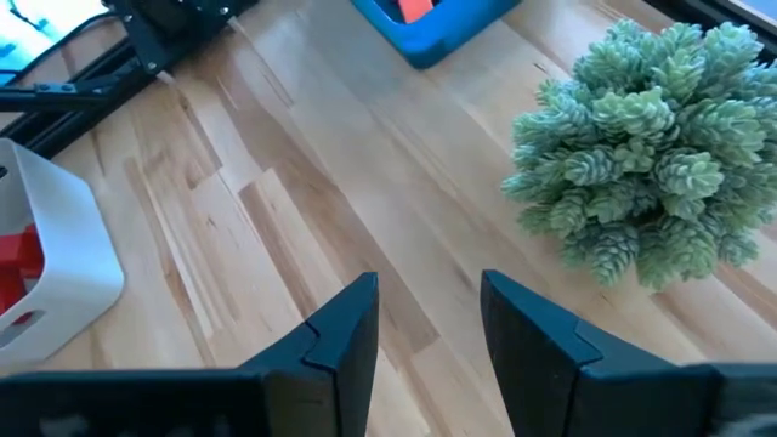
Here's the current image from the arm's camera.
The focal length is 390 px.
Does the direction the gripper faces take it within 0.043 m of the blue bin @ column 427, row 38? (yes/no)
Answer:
No
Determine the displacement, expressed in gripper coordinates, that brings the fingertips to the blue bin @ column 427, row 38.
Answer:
0.017 m to the right, 0.083 m up, 0.284 m forward
